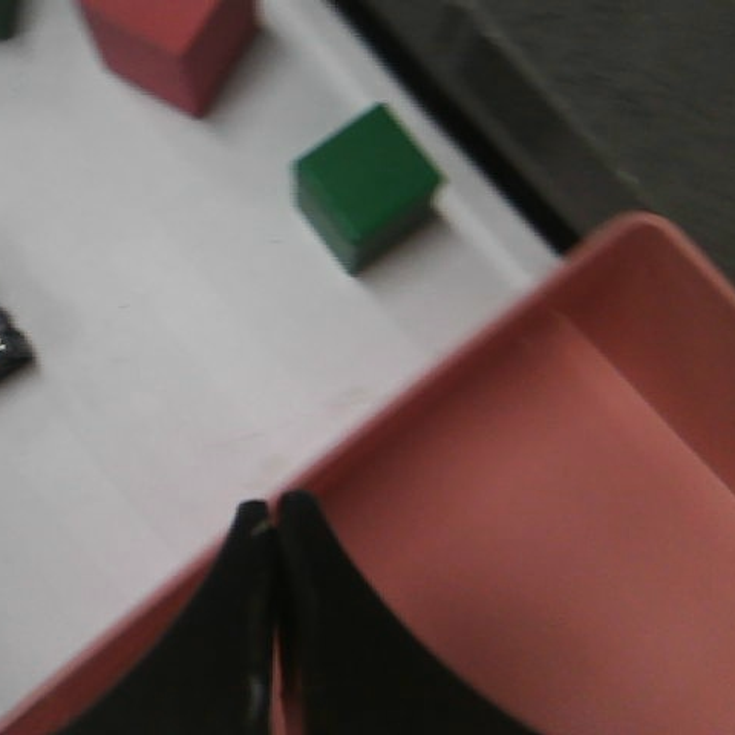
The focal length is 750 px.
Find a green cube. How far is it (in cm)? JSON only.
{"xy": [366, 184], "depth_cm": 30.7}
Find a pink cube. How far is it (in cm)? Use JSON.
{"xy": [176, 46], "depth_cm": 31.5}
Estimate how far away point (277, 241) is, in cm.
35.5
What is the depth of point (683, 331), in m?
0.275
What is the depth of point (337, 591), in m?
0.085
